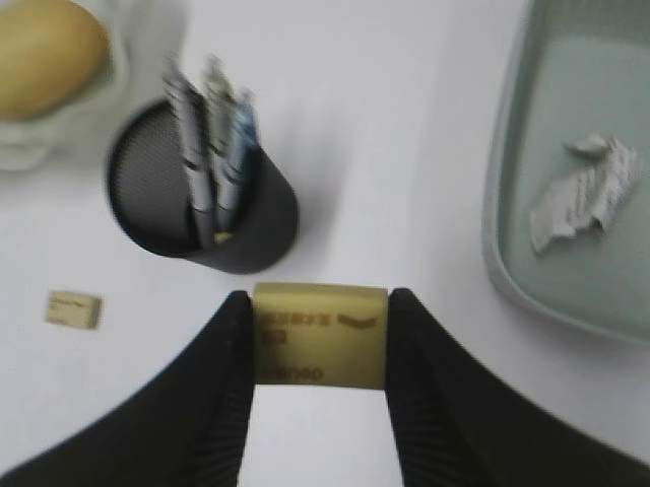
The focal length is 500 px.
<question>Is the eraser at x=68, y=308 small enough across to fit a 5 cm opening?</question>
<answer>yes</answer>
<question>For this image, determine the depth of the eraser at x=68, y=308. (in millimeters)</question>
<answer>That's 339 mm.</answer>
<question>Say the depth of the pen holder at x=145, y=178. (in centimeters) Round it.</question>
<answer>I'd say 28 cm.</answer>
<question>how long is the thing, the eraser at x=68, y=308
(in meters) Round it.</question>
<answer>Roughly 0.03 m at its longest.</answer>
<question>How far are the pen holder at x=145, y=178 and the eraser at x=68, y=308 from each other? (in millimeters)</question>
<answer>The distance is about 125 mm.</answer>
